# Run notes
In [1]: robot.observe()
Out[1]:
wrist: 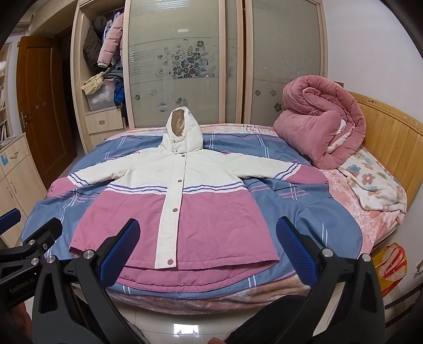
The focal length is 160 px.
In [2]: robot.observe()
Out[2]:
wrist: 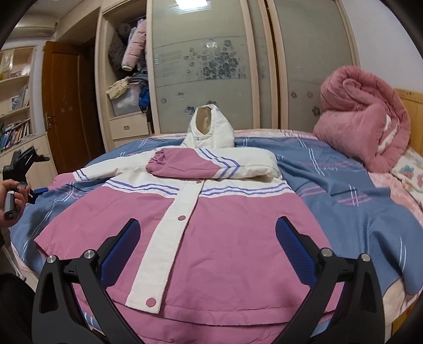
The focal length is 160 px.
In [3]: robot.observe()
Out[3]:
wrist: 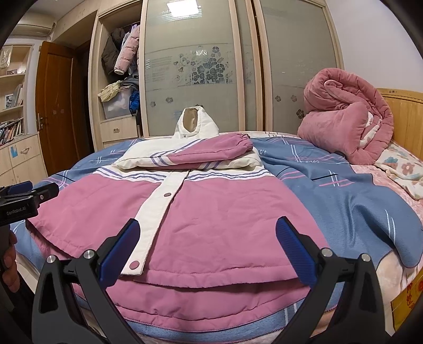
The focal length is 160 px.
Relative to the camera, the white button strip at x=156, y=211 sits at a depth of 25.9 centimetres.
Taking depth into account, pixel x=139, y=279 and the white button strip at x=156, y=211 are 12.3 centimetres apart.
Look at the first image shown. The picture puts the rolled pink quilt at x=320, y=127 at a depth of 73.6 centimetres.
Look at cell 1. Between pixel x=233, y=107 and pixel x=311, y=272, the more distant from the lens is pixel x=233, y=107.
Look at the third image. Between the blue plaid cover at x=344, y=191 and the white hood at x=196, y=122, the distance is 67.7 centimetres.
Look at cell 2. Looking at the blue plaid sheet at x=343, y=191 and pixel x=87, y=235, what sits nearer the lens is pixel x=87, y=235.
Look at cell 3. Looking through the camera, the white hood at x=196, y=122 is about 76.4 centimetres away.
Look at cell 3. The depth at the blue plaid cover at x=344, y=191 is 27.9 centimetres.
